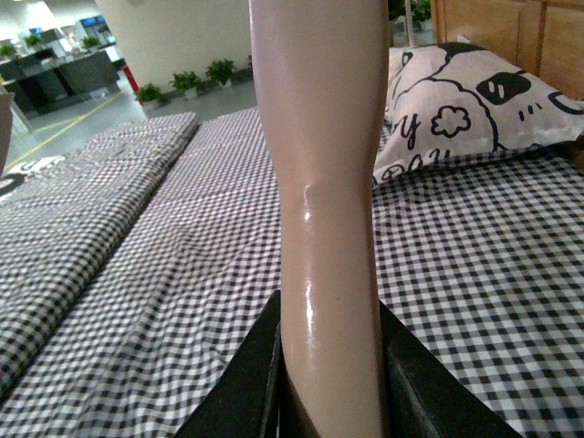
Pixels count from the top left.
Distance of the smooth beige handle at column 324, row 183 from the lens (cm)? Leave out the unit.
9.2
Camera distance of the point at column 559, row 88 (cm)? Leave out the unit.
66.7
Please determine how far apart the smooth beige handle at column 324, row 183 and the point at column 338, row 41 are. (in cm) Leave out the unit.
4.0
